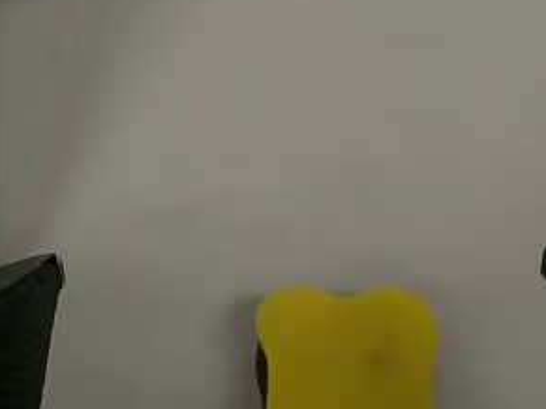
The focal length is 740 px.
Input: Tell me how much more distant pixel (109, 154) is than pixel (385, 331).
Output: Approximately 2.4 centimeters.
Input: Pixel (218, 389) is how far from the camera?
Output: Close to 14.7 centimeters.
Input: the depth at pixel (417, 348)?
Output: About 13.6 centimeters from the camera.
Input: how far apart pixel (218, 389) and pixel (19, 295)
Output: Close to 7.1 centimeters.
Input: What is the Euclidean distance between pixel (147, 102) and pixel (385, 331)?
Output: Roughly 7.4 centimeters.
Input: Depth reading at pixel (19, 295)?
Output: 8.4 centimeters from the camera.
